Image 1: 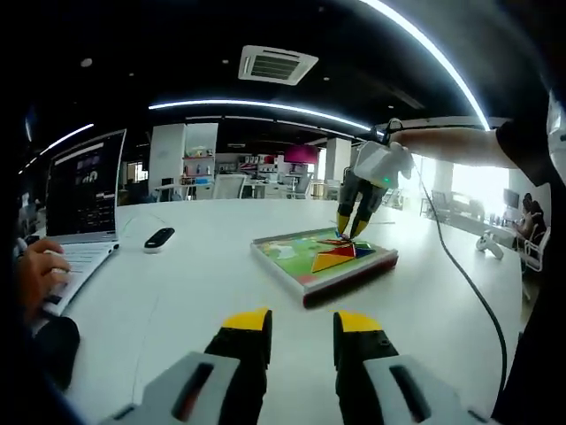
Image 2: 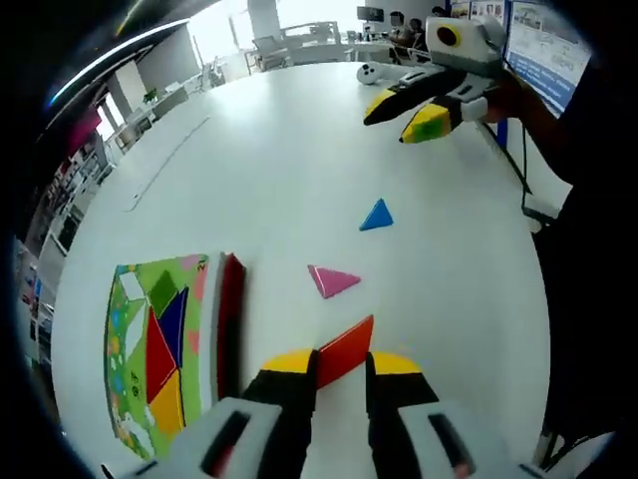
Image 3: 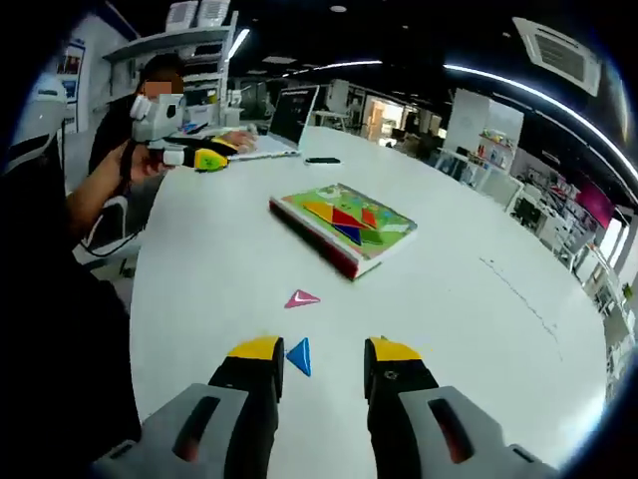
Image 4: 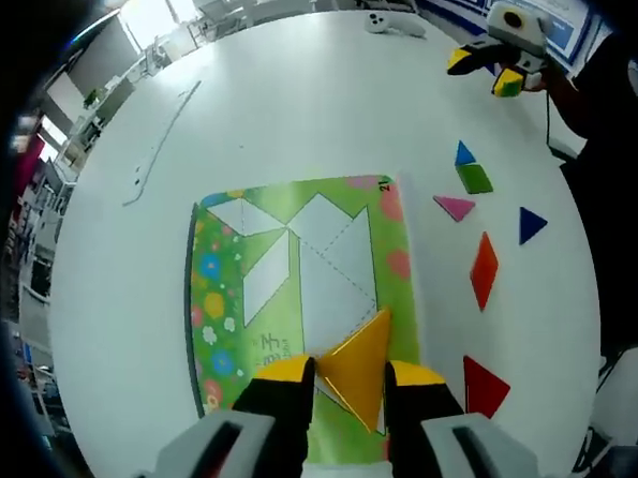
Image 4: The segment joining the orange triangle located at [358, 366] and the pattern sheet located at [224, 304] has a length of 98 millimetres.
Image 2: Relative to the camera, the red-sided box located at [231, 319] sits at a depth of 139 millimetres.
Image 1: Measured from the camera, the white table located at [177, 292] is 196 millimetres away.
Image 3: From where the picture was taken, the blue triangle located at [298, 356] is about 175 millimetres away.
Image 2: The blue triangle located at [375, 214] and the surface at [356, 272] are 54 millimetres apart.
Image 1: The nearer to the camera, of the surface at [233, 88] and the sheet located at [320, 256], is the sheet located at [320, 256].
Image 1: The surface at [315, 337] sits 159 millimetres from the camera.
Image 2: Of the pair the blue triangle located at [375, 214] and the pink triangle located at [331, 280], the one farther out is the blue triangle.
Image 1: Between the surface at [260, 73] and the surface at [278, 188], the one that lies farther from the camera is the surface at [278, 188].
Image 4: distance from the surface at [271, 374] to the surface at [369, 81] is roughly 329 millimetres
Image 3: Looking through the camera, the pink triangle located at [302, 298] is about 232 millimetres away.
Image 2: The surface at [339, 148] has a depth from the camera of 226 millimetres.
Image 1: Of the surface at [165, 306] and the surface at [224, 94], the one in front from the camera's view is the surface at [165, 306].
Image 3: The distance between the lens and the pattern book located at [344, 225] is 324 millimetres.
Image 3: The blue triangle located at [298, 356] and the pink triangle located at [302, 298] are 71 millimetres apart.
